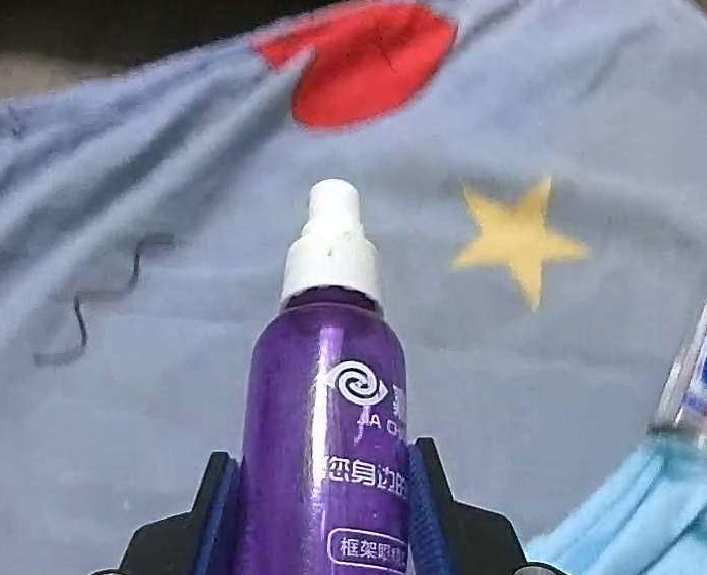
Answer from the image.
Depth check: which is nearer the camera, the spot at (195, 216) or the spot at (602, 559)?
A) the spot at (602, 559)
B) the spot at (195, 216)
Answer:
A)
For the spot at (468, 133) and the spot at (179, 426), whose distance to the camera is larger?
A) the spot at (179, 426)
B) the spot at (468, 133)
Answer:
B)
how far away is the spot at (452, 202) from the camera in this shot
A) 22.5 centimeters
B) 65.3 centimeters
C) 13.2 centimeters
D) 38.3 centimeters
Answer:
A)
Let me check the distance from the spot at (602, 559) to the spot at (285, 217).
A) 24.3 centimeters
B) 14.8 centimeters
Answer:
B)
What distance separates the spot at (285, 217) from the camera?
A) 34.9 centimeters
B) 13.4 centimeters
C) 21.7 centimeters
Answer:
C)
